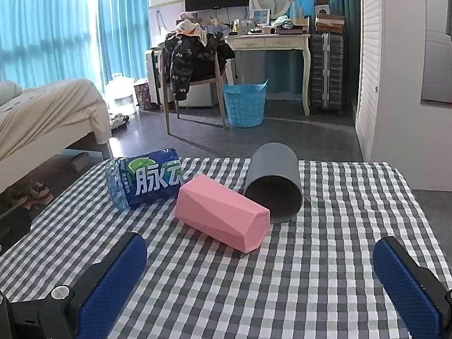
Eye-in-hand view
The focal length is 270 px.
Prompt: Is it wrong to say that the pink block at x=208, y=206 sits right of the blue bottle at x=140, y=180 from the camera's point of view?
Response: no

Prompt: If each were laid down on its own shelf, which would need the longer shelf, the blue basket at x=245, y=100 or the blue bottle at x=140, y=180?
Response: the blue basket

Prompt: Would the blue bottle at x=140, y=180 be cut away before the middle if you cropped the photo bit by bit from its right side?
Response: no

